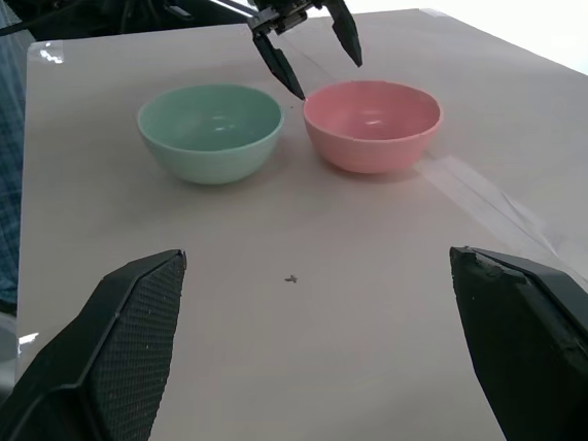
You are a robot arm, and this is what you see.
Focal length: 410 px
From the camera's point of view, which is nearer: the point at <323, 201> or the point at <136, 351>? point at <136, 351>
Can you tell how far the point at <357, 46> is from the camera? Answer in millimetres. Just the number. 404
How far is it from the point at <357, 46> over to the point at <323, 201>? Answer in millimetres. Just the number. 164
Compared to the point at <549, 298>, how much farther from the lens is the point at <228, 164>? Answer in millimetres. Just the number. 256
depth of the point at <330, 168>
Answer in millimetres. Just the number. 411
